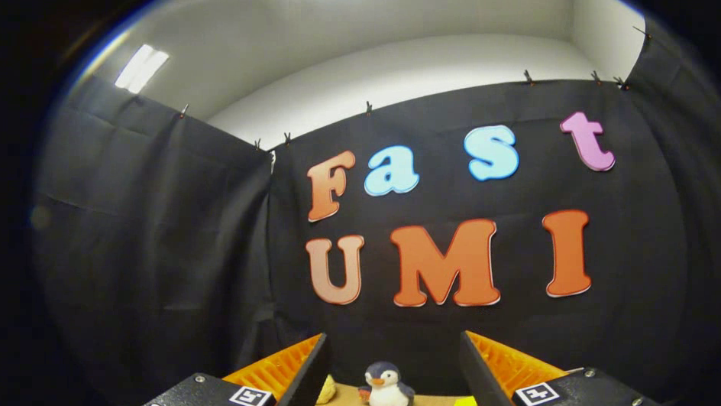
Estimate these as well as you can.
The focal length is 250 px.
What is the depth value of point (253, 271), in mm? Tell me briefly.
The camera is 1261 mm from point (253, 271).
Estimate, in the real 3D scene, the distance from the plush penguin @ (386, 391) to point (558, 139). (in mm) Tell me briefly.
My estimate is 1102 mm.
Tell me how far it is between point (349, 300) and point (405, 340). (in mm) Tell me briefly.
About 310 mm, straight-line.
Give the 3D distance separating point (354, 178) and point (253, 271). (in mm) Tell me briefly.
Close to 796 mm.
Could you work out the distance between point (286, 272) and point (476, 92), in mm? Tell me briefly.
About 1392 mm, straight-line.
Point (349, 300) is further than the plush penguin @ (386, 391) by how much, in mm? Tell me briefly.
I'd say 462 mm.
